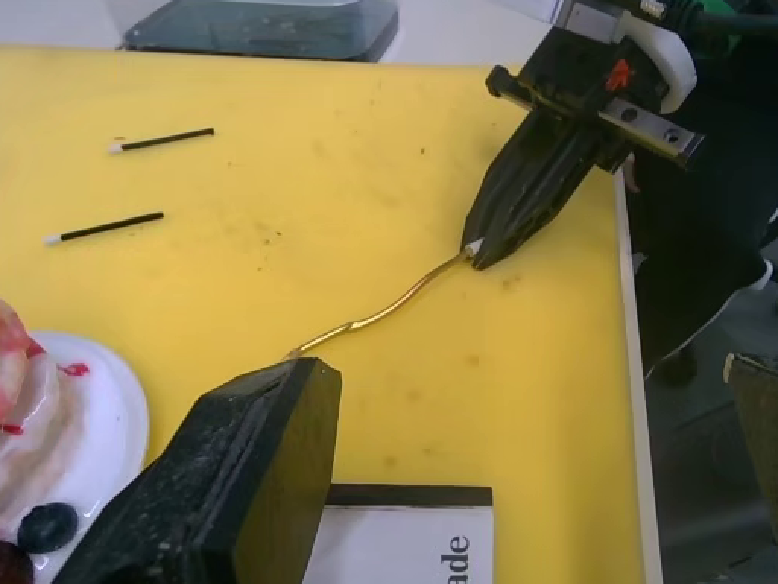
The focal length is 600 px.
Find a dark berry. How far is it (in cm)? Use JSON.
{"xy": [47, 528], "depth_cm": 16.9}
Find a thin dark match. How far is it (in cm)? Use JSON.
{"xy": [152, 216], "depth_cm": 29.1}
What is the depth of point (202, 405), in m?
0.075
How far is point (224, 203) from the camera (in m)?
0.302
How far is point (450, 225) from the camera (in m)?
0.289
